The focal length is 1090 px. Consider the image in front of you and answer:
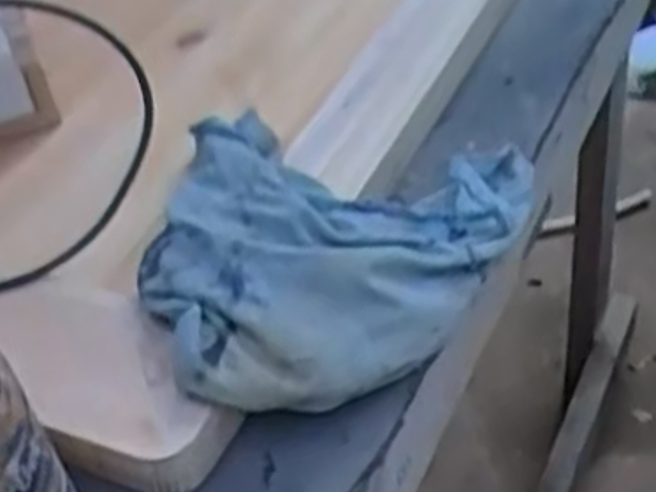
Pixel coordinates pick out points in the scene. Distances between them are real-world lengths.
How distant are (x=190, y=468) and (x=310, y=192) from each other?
19.1cm

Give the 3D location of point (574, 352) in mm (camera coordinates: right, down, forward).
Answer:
(367, 159, 1619)

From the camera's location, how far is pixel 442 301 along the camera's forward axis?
2.199 feet

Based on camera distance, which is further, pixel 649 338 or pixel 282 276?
pixel 649 338

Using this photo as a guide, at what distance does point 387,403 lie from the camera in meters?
0.641

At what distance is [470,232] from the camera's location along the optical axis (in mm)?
707

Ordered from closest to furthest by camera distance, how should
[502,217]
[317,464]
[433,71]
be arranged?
[317,464] → [502,217] → [433,71]

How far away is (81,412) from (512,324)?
54.77 inches

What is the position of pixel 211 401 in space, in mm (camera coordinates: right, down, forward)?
(-63, 85, 611)

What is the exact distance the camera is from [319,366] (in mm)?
622

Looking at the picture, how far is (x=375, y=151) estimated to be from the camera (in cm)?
77.8

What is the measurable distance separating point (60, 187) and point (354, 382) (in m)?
0.356

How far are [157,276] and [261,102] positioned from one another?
13.06 inches

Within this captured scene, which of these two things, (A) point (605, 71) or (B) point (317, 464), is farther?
(A) point (605, 71)

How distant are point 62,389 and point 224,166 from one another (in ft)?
0.608

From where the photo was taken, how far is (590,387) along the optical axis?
5.082 ft

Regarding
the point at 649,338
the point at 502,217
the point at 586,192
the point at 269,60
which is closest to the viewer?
the point at 502,217

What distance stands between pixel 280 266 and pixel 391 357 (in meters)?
0.084

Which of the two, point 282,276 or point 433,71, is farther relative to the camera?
point 433,71

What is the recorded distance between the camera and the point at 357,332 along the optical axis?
0.638 meters

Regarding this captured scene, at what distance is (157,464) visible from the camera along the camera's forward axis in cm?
60.1

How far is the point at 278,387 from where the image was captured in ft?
2.006

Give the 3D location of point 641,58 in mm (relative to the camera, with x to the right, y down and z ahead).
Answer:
(775, -464, 2652)
